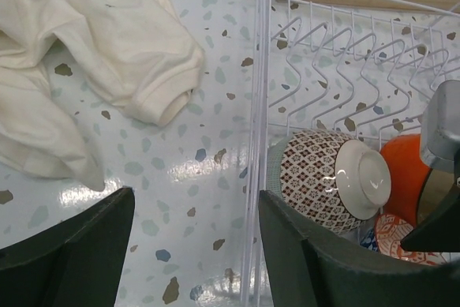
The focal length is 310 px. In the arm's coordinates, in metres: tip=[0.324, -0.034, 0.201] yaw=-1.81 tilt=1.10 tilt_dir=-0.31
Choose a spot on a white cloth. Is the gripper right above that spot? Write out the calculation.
White cloth: at (102, 3)
Spot straight below the gripper: (176, 210)
Error right in the image ≈ -0.088 m
Error up in the image ≈ 0.215 m
Image right, in the arm's axes = (cos(yaw), sin(yaw)) = (cos(-1.81), sin(-1.81)) = (-0.237, -0.972)
Image up, in the arm's axes = (-sin(yaw), cos(yaw)) = (0.972, -0.237)
Move = error right · image right + error up · image up = -0.088 · (-0.237, -0.972) + 0.215 · (0.972, -0.237) = (0.230, 0.035) m
Target = tip + move = (0.324, -0.034) + (0.230, 0.035) = (0.554, 0.001) m
Length of the move = √(0.230² + 0.035²) = 0.233 m
Lined up (within 0.02 m)? 0.233 ≥ 0.02, so no
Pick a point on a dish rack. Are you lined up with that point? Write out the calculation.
Dish rack: at (359, 73)
Spot straight below the gripper: (176, 210)
Error right in the image ≈ 0.239 m
Error up in the image ≈ 0.184 m
Image right, in the arm's axes = (cos(yaw), sin(yaw)) = (cos(-1.81), sin(-1.81)) = (-0.237, -0.972)
Image up, in the arm's axes = (-sin(yaw), cos(yaw)) = (0.972, -0.237)
Move = error right · image right + error up · image up = 0.239 · (-0.237, -0.972) + 0.184 · (0.972, -0.237) = (0.122, -0.276) m
Target = tip + move = (0.324, -0.034) + (0.122, -0.276) = (0.446, -0.310) m
Length of the move = √(0.122² + (-0.276)²) = 0.302 m
Lined up (within 0.02 m)? 0.302 ≥ 0.02, so no
